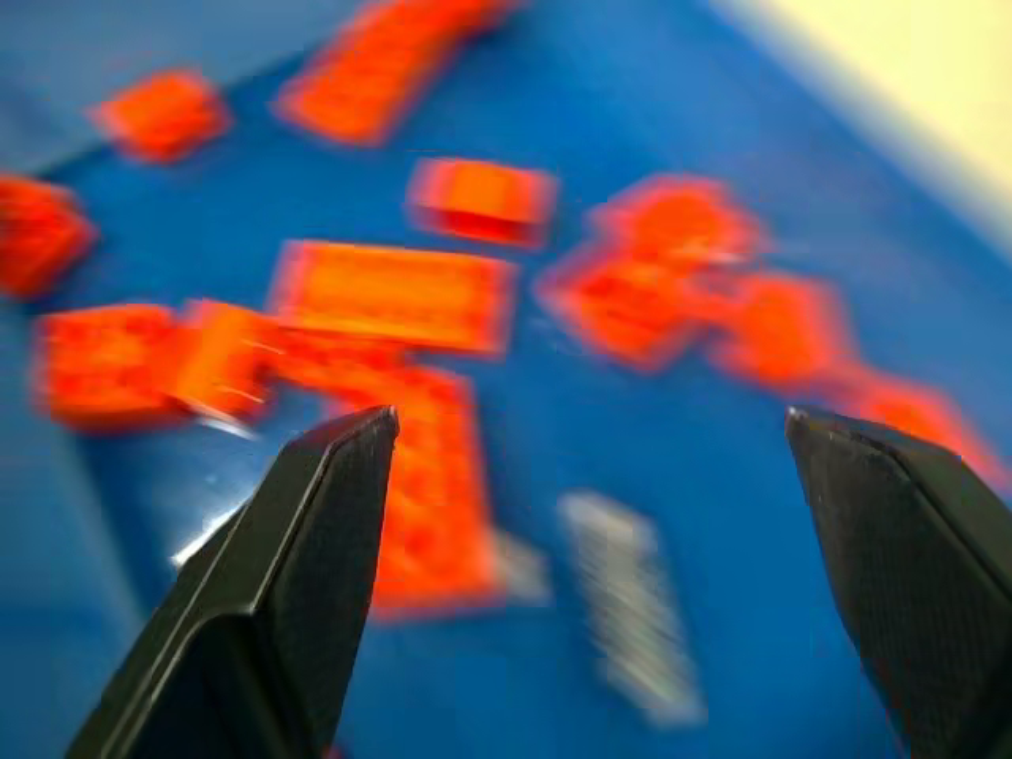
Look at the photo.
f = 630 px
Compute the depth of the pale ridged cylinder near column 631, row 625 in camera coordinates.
14.8 centimetres.

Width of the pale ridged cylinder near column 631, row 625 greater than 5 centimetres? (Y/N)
N.

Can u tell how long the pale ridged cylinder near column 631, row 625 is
5.5 centimetres.

